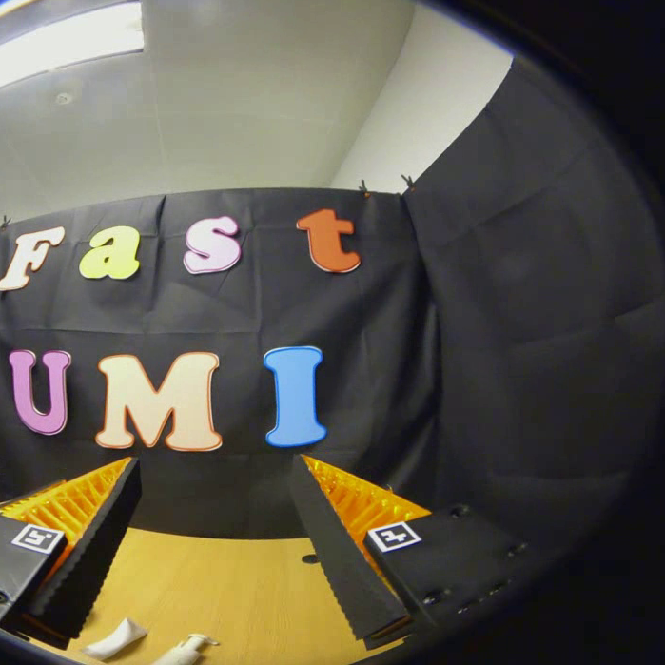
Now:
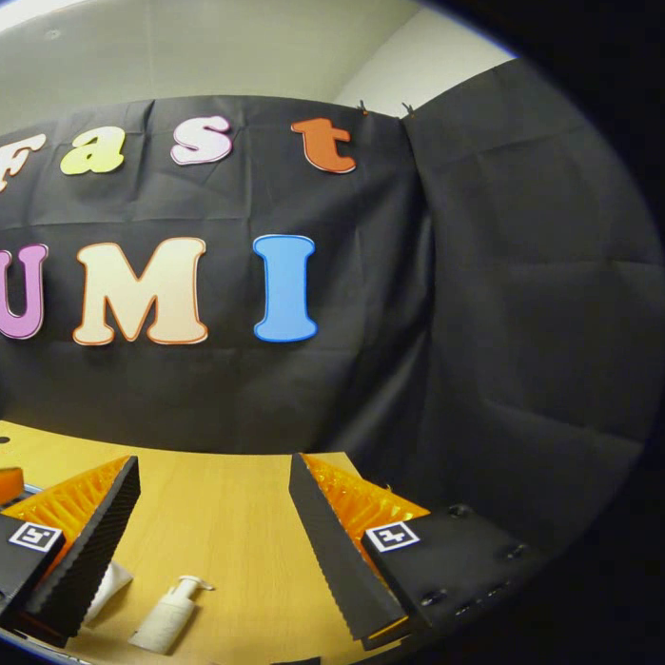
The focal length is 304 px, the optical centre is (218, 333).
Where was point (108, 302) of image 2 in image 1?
[129, 411]
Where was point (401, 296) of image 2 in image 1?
[408, 391]
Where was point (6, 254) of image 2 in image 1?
[30, 355]
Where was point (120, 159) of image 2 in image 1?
[136, 265]
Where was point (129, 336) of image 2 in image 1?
[149, 442]
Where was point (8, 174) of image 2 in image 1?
[29, 269]
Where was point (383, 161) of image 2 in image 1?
[387, 249]
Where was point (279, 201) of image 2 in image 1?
[287, 309]
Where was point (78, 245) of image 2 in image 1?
[99, 355]
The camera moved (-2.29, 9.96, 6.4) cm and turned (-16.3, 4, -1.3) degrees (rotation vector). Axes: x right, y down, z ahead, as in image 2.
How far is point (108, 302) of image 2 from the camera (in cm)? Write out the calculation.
Match in image 1: (129, 411)
Lens distortion: too large to triangulate
Estimated depth ≈ 78.3 cm
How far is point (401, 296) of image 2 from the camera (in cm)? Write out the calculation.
Match in image 1: (408, 391)
Lens distortion: too large to triangulate
Estimated depth ≈ 74.0 cm
